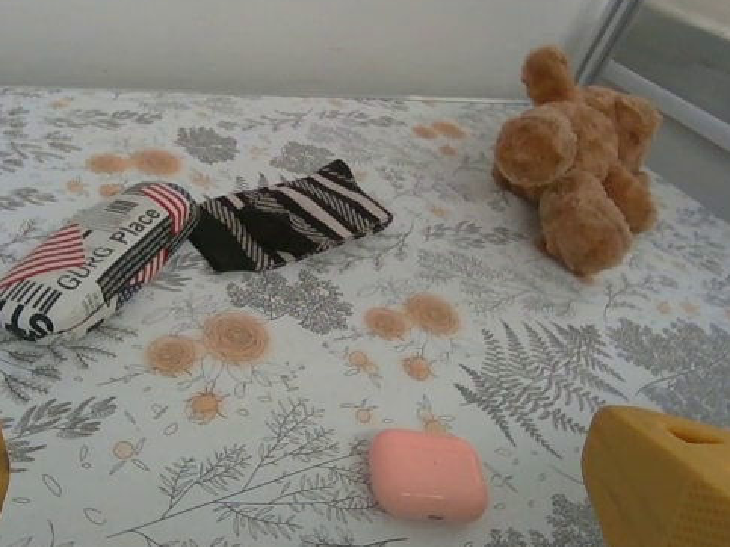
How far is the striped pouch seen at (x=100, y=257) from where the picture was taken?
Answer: 0.343 m
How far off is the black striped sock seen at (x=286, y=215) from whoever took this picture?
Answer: 0.452 m
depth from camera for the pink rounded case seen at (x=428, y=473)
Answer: 0.295 m
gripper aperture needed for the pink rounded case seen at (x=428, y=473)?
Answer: 0.060 m
